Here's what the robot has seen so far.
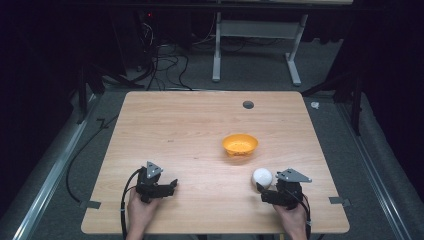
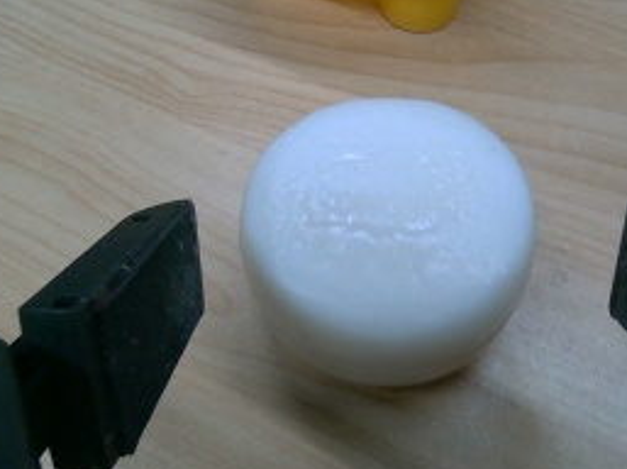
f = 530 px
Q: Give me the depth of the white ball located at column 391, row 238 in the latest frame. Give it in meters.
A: 0.106
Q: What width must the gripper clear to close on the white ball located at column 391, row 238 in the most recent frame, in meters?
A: 0.059
